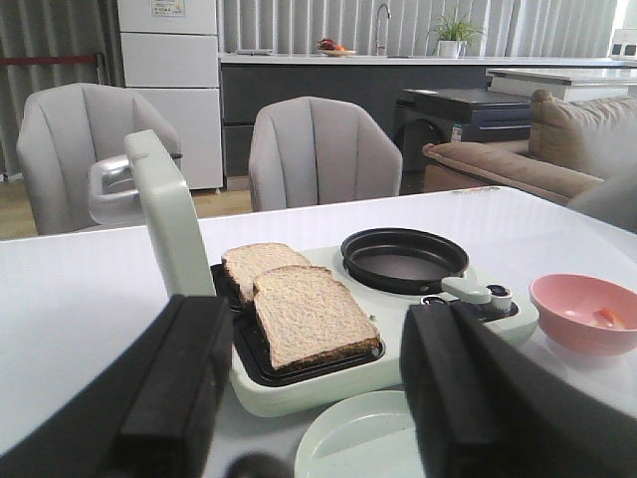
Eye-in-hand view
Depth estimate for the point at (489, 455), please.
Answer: The camera is 7.6 centimetres from the point at (489, 455).
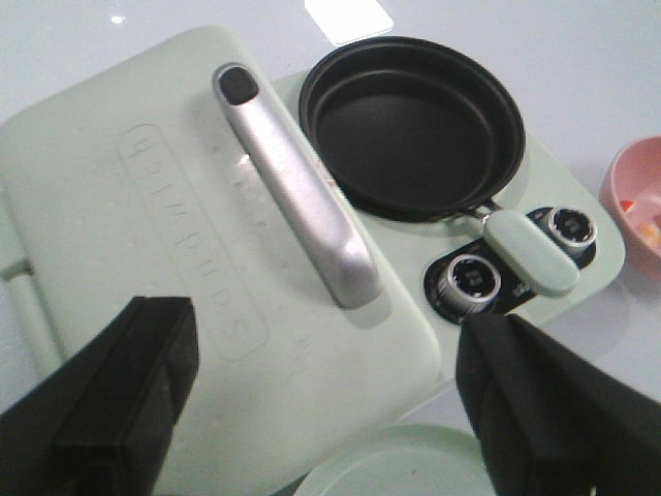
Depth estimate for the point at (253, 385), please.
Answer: The camera is 24.0 centimetres from the point at (253, 385).
